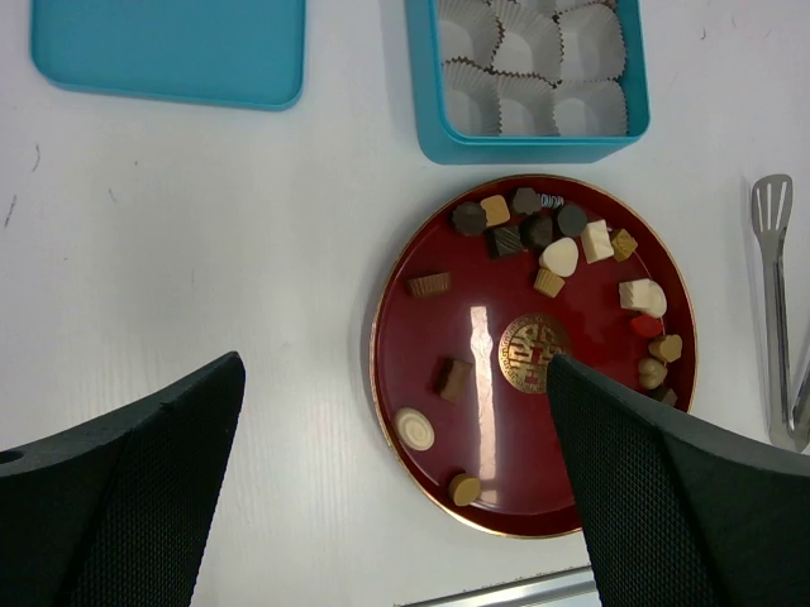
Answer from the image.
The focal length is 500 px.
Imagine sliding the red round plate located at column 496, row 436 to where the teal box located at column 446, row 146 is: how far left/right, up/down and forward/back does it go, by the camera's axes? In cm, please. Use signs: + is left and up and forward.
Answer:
(4.5, 23.5, -3.2)
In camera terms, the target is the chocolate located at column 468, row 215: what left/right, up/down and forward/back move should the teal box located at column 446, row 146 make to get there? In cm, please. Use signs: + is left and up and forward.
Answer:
(-1.9, -5.2, 1.3)
